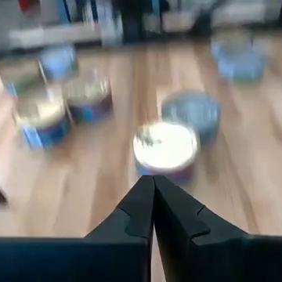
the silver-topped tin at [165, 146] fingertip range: 20.3 cm
